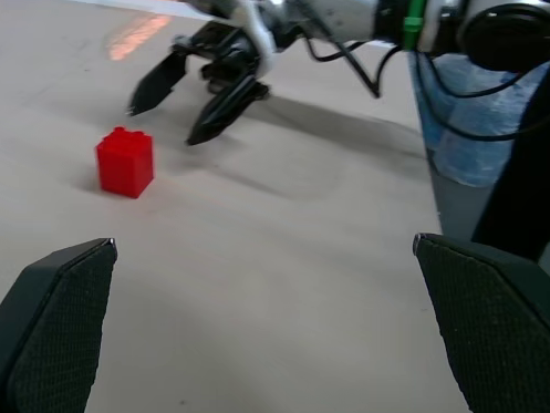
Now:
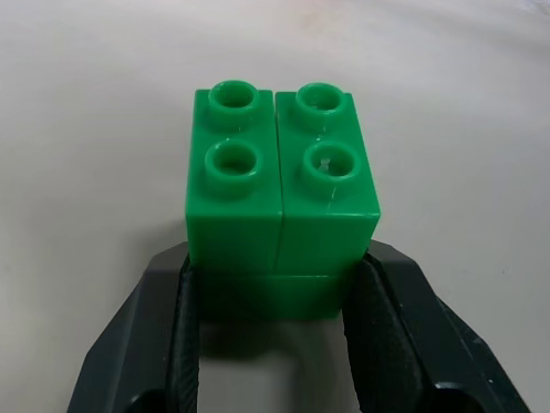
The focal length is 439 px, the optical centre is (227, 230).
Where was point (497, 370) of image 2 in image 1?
on the gripper
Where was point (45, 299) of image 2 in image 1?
out of view
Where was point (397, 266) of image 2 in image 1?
on the gripper
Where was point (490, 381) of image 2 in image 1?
on the gripper
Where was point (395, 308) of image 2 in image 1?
on the gripper
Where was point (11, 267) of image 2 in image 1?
out of view
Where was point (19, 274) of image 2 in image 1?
out of view
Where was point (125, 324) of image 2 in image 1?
on the gripper
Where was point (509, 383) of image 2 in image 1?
on the gripper
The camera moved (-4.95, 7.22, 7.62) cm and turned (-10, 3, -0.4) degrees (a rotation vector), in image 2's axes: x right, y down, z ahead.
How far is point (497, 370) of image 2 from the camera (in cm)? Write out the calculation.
Match in image 1: it moves with the camera, so can't triangulate
Estimated depth: about 6.2 cm
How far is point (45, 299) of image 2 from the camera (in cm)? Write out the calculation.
Match in image 1: out of view, so can't triangulate
Estimated depth: about 10.1 cm
